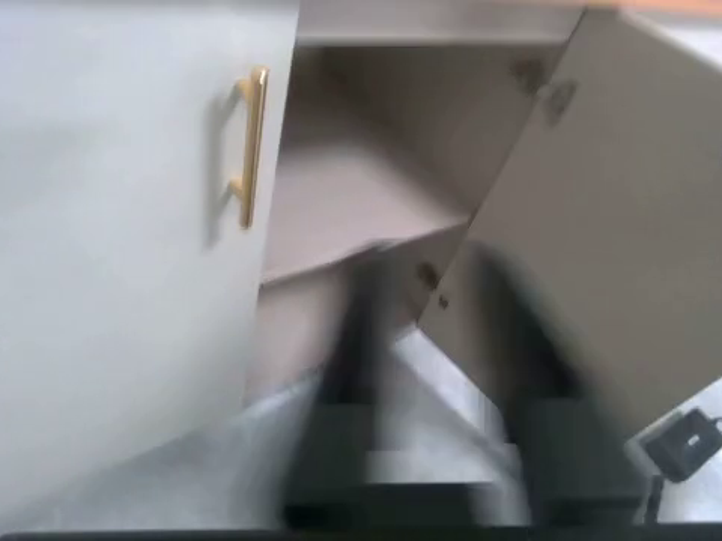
Could you estimate how far the spot at (250, 499) is from the camera, in inches? Leave out the unit.
Answer: 31.0
depth from camera for the spot at (606, 290)
Answer in inches. Leave out the unit.
Answer: 25.9
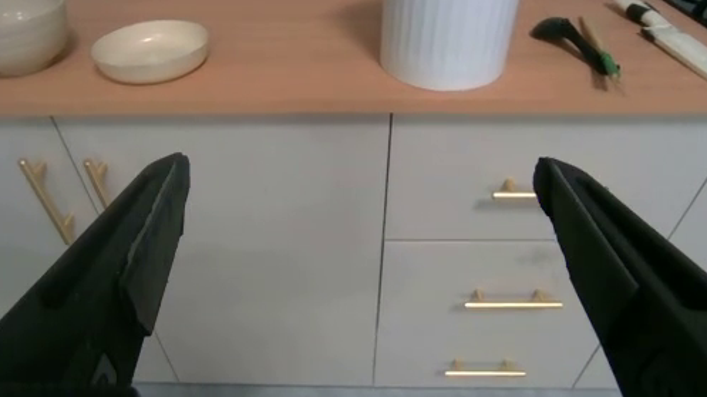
Could you estimate how far the spot at (657, 64) is from the camera, in inches? Leave out the unit.
Answer: 22.1
depth from camera for the spot at (342, 189)
Answer in inches. Leave out the unit.
Answer: 23.5
